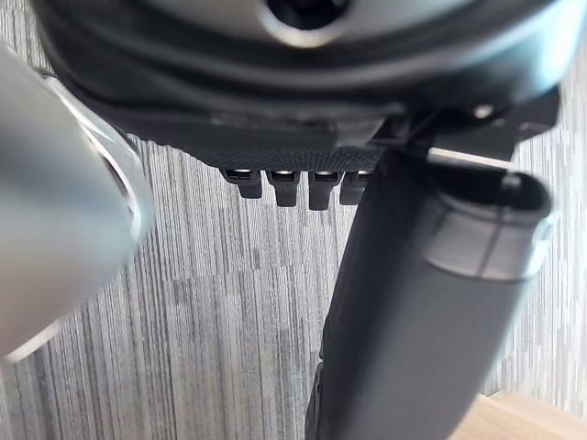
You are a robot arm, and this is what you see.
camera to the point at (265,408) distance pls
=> 63.9 cm.
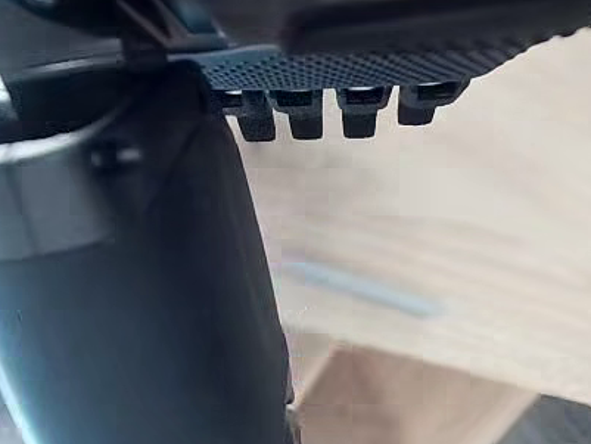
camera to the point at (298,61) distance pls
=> 6.5 cm.
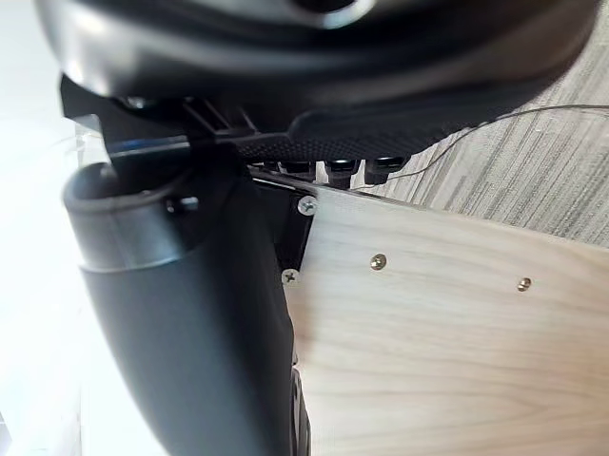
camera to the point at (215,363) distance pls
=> 5.5 cm.
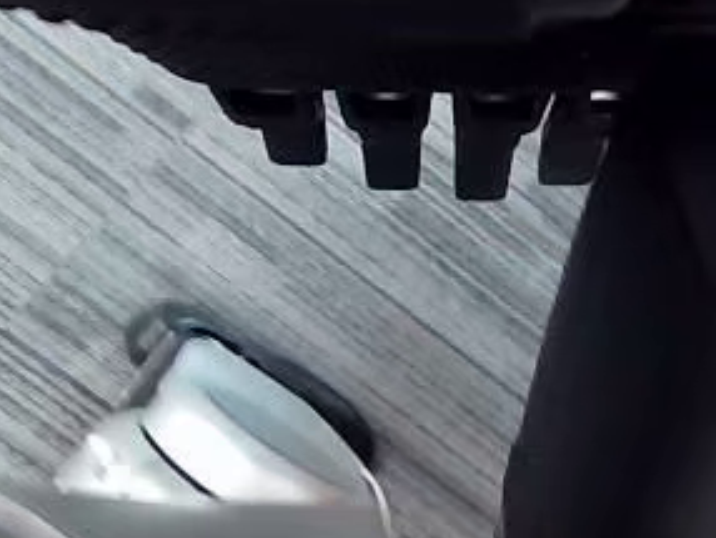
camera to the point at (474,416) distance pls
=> 55.9 cm.
